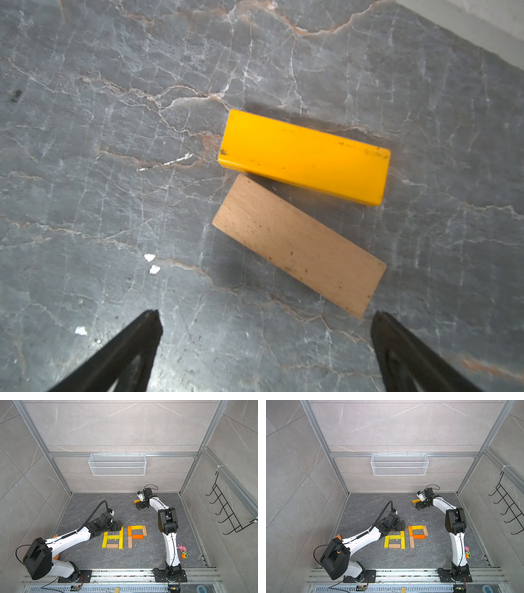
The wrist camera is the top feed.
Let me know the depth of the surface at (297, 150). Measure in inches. 4.6 inches
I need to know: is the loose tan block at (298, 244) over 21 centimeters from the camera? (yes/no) no
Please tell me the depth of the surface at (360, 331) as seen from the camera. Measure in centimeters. 12.1 centimeters
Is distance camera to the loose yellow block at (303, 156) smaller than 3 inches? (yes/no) no
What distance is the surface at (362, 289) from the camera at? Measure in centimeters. 10.9 centimeters
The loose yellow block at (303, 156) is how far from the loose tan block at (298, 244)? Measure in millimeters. 43 millimeters
